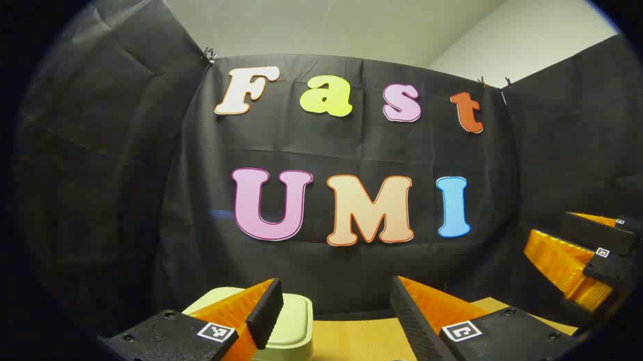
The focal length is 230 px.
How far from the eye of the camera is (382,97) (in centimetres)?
75.0

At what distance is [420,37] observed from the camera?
139.9cm

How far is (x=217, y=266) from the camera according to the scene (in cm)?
71.2

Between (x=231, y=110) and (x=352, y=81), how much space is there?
0.493 meters

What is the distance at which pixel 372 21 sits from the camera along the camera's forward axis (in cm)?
129.6

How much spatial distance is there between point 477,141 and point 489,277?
0.653 meters

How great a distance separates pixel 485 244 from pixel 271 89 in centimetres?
108.0

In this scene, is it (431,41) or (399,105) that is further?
(431,41)

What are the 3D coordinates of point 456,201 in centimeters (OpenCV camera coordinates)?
(48.6, 9.3, 67.8)

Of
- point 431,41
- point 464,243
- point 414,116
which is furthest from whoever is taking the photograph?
point 431,41

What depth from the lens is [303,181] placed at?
2.314ft

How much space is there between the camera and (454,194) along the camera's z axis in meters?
0.683

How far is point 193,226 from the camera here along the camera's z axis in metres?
0.722

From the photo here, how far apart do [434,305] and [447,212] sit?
73.5 cm

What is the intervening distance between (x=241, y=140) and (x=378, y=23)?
1.597 meters

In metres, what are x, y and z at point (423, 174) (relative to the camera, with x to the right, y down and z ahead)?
(0.357, -0.023, 0.712)

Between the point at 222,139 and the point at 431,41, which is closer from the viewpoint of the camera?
the point at 222,139

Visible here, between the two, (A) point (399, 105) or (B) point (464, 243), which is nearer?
(B) point (464, 243)

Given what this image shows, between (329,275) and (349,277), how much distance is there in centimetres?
6.8

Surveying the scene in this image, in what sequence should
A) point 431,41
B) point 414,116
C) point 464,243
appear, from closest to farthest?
point 464,243, point 414,116, point 431,41

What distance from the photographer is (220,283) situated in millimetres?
709

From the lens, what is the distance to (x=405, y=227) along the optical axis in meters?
0.679

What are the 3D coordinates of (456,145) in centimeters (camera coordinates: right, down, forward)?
(52.0, -14.9, 71.8)
